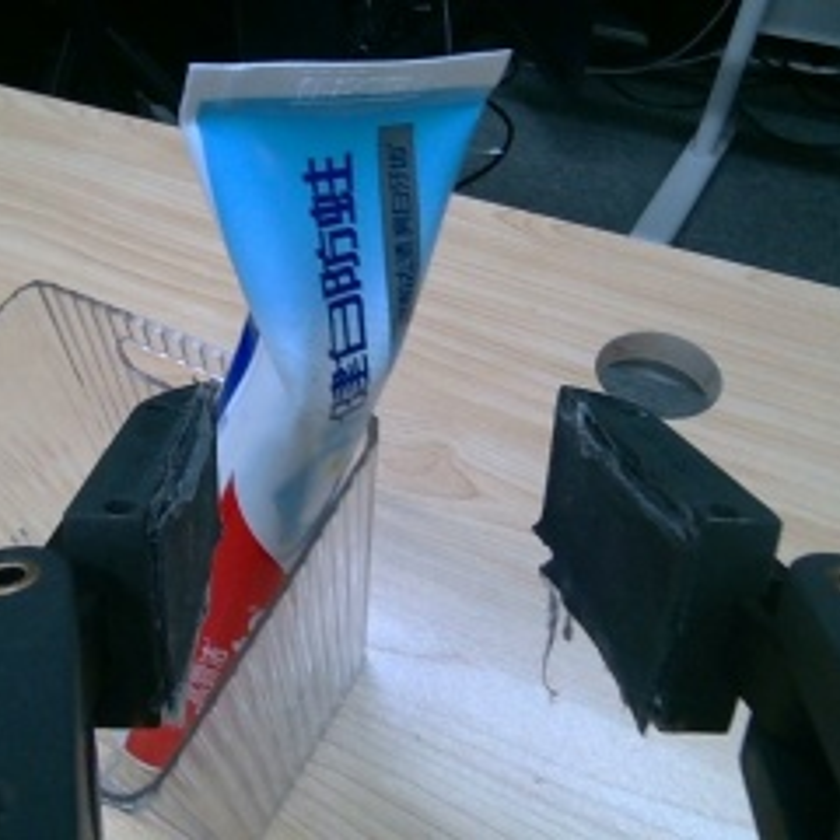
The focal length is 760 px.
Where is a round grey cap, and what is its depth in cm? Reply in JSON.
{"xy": [656, 372], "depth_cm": 33.2}
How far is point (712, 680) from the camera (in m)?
0.08
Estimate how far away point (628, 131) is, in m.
1.55
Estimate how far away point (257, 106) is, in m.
0.11
